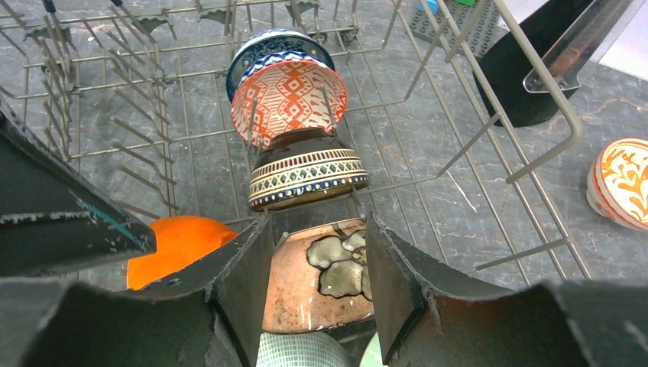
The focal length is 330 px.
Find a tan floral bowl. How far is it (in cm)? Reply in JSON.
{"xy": [318, 300], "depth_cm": 21.1}
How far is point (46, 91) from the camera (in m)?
0.42
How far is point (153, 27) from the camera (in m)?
0.39
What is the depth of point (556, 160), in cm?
44.3
